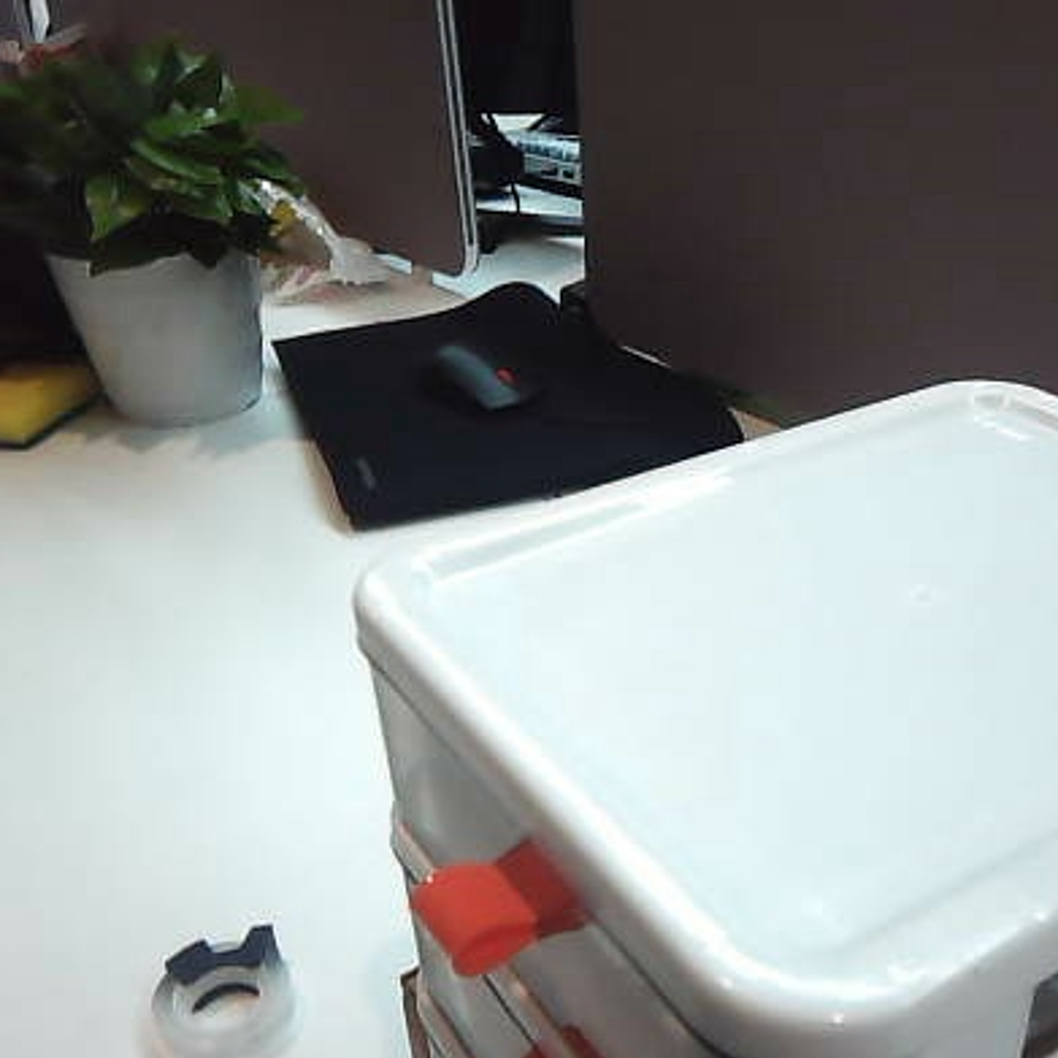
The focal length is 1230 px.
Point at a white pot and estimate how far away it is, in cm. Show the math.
Position in the image: (169, 326)
Opposite edges: (84, 342), (257, 336)
Size in pixels = √((257 - 84)² + (342 - 336)²) = 173 px
Actual size ≈ 12.3 cm
Depth = focal length · actual size / size in pixels = 1230 · 12.3 / 173 = 87.5 cm
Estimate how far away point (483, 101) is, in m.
1.25
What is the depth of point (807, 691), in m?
0.19
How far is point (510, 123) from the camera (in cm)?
138.7
